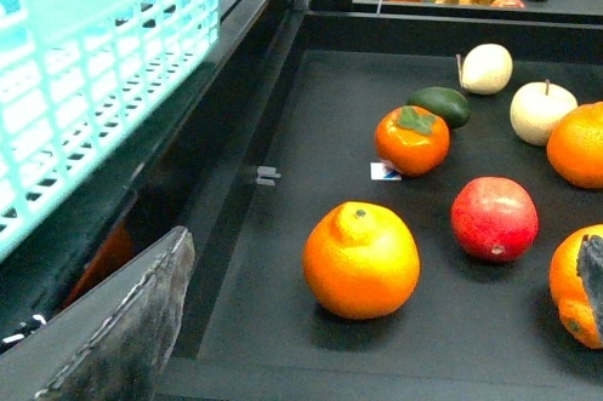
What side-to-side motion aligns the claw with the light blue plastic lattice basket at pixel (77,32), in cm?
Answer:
14.4 centimeters to the left
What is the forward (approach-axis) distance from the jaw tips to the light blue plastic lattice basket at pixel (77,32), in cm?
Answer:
16.5 centimeters
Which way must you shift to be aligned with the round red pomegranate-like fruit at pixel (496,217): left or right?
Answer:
Right
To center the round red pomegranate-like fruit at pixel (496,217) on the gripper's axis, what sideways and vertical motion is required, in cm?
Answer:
13.9 centimeters to the right / 21.8 centimeters down
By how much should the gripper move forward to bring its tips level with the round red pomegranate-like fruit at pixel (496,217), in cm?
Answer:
28.5 centimeters
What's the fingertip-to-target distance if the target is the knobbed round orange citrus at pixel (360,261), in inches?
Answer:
11.7 inches
